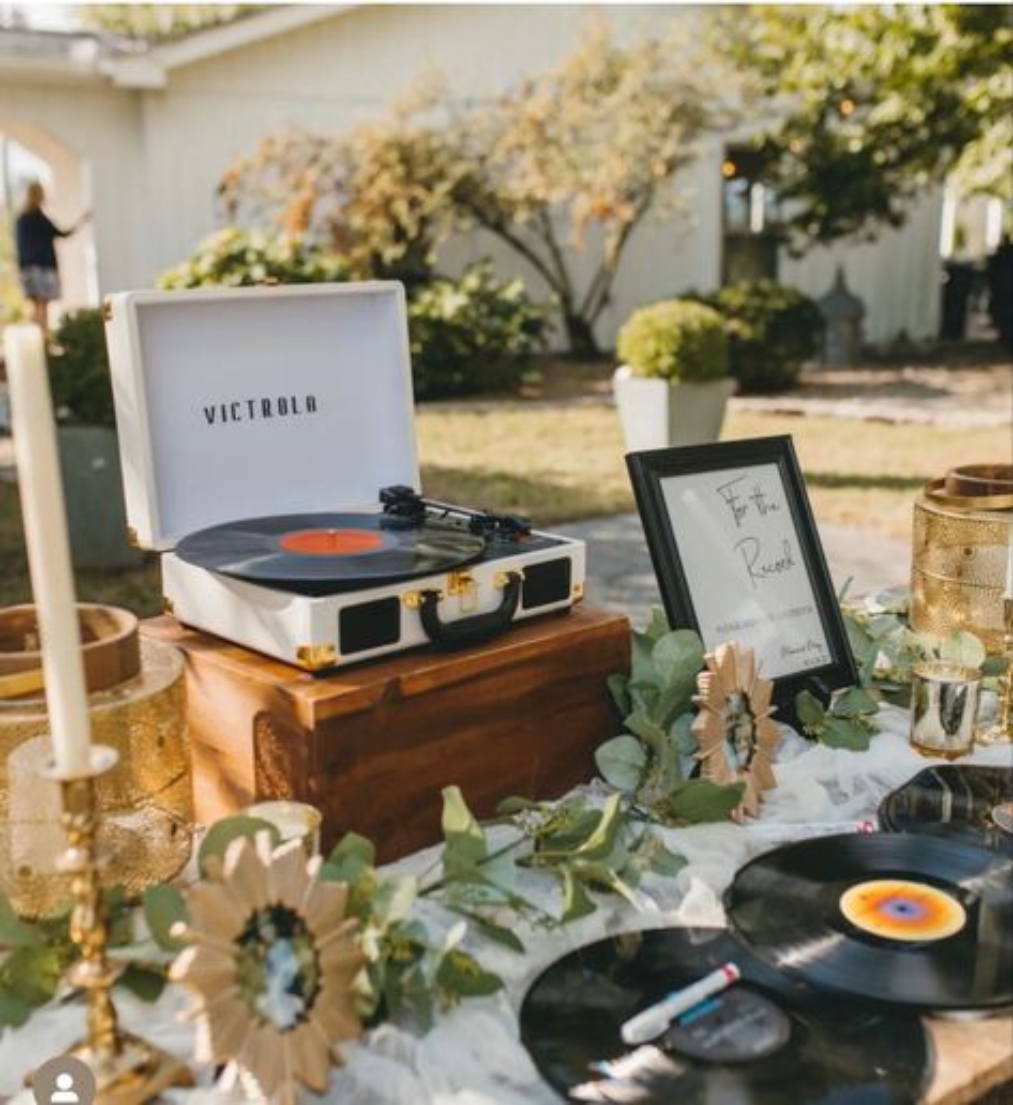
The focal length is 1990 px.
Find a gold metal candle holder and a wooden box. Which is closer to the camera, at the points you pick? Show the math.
Gold metal candle holder: at (95, 969), depth ≈ 137.7 cm
Wooden box: at (401, 724), depth ≈ 170.1 cm
Depths: 137.7 < 170.1
Closer to the camera: gold metal candle holder
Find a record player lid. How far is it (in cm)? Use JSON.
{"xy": [260, 401], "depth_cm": 201.1}
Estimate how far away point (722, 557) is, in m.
1.95
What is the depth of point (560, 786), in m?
1.86
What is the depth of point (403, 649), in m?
1.76
